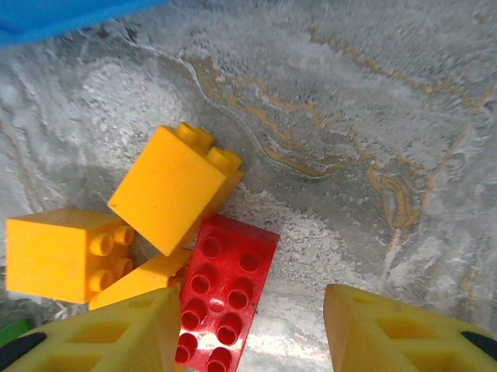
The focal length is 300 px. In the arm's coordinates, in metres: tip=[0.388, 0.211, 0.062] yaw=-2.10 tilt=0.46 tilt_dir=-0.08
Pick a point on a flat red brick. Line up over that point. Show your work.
Flat red brick: at (225, 288)
Where the gripper would land: (266, 274)
Error right in the picture: about -0.016 m
Error up in the picture: about -0.006 m
Picture right, in the arm's axes = (cos(yaw), sin(yaw)) = (cos(-2.10), sin(-2.10)) = (-0.505, -0.863)
Picture up, in the arm's axes = (-sin(yaw), cos(yaw)) = (0.863, -0.505)
Move = error right * picture right + error up * picture up = -0.016 * (-0.505, -0.863) + (-0.006) * (0.863, -0.505) = (0.003, 0.017) m
Goal = tip + move = (0.388, 0.211) + (0.003, 0.017) = (0.391, 0.228) m
Distance to move = sqrt(0.003^2 + 0.017^2) = 0.017 m
Lined up to begin with (within 0.02 m)? 0.017 < 0.02, so yes
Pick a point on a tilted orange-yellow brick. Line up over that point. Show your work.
Tilted orange-yellow brick: at (175, 190)
Where the gripper would land: (266, 274)
Error right in the picture: about -0.030 m
Error up in the picture: about 0.034 m
Picture right, in the arm's axes = (cos(yaw), sin(yaw)) = (cos(-2.10), sin(-2.10)) = (-0.505, -0.863)
Picture up, in the arm's axes = (-sin(yaw), cos(yaw)) = (0.863, -0.505)
Move = error right * picture right + error up * picture up = -0.030 * (-0.505, -0.863) + 0.034 * (0.863, -0.505) = (0.044, 0.009) m
Goal = tip + move = (0.388, 0.211) + (0.044, 0.009) = (0.432, 0.220) m
Distance to move = sqrt(0.044^2 + 0.009^2) = 0.045 m
Lined up to begin with (within 0.02 m)? 0.045 >= 0.02, so no
